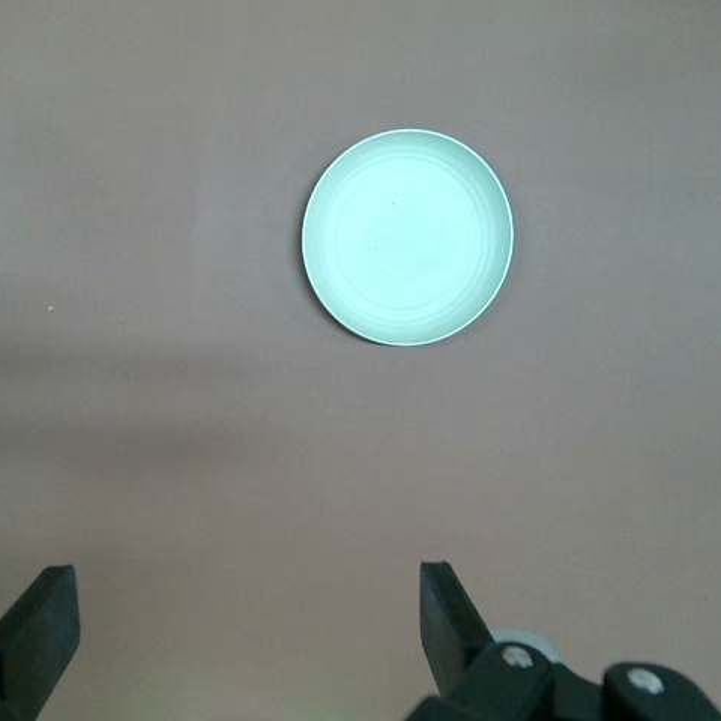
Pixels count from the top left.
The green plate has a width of 9.0 inches.
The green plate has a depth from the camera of 24.8 inches.
